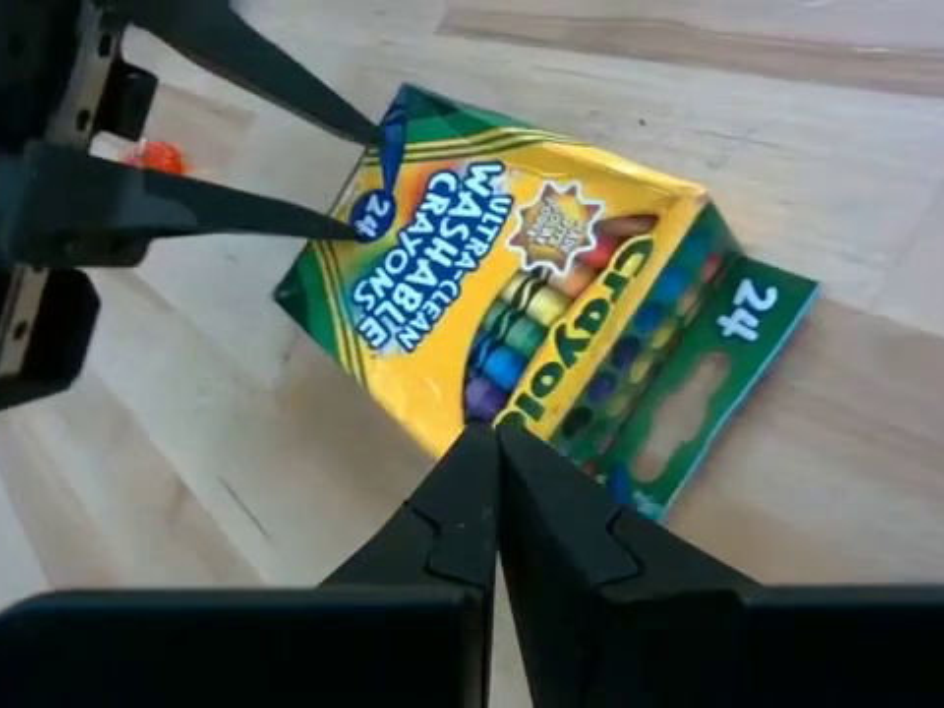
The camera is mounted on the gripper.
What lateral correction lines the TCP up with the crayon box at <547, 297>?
Right 0.011 m.
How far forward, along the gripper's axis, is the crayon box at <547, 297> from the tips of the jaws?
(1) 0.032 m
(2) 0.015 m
(1) 0.032 m
